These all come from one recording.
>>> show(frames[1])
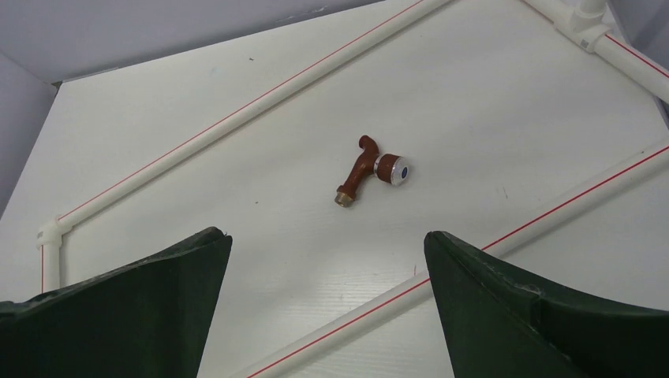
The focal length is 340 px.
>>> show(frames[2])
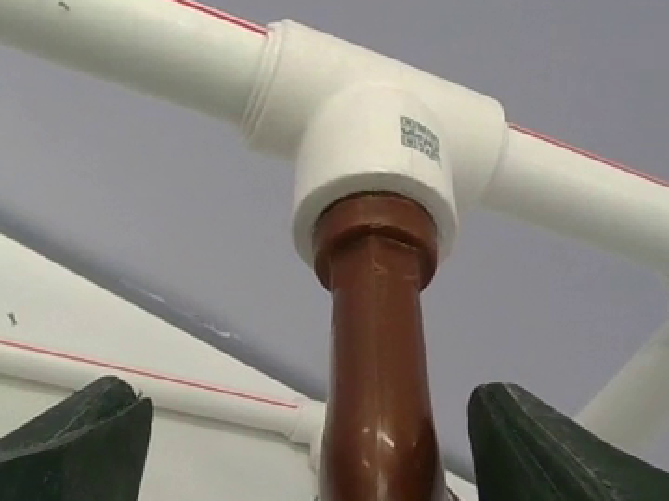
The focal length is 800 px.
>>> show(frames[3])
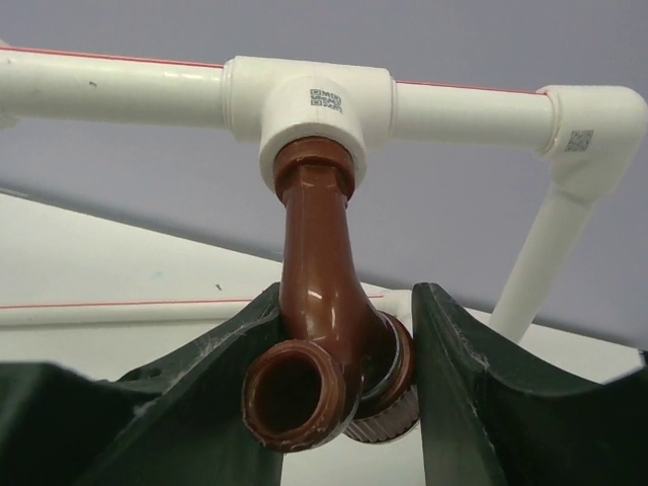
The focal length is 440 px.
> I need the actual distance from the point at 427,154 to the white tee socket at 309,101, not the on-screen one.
My estimate is 35.1 centimeters.
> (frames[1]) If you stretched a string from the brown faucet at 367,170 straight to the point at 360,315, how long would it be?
18.5 centimeters or so.
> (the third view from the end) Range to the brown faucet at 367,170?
46.1 centimeters or so.
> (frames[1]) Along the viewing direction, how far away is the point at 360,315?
Looks like 40.8 centimeters.
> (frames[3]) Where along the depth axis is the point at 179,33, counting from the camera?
It's about 47.3 centimeters away.
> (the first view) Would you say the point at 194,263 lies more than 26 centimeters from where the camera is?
no
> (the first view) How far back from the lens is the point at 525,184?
About 41.3 centimeters from the camera.
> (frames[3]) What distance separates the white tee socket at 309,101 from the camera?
It's about 14.8 centimeters away.
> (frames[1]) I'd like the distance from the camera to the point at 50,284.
It's 56.0 centimeters away.
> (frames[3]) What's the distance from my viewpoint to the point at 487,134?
It's 17.9 centimeters away.
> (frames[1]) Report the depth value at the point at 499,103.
Around 46.6 centimeters.
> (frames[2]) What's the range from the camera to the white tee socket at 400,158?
Estimated at 17.4 centimeters.
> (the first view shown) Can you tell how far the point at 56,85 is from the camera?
Its depth is about 85.5 centimeters.
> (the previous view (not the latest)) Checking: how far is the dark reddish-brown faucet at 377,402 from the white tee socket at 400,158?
It's about 5.7 centimeters.
